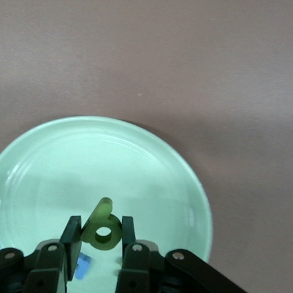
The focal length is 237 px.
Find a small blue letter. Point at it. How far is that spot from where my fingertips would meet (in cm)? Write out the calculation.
Where the fingertips would meet: pixel (100, 238), depth ≈ 16.4 cm
Small blue letter: pixel (82, 265), depth ≈ 22.5 cm
Ahead = object depth - fingertip depth = 22.5 - 16.4 = 6.1 cm
Right of the fingertips ≈ -2.2 cm
Down from the fingertips ≈ 4.9 cm
Straight-line distance = √(ahead² + right² + down²) = √(6.1² + (-2.2)² + 4.9²) = 8.1 cm
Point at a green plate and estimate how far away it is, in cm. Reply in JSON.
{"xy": [40, 165], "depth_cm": 21.3}
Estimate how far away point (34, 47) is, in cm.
20.1
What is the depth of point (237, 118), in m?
0.198
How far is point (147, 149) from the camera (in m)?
0.197
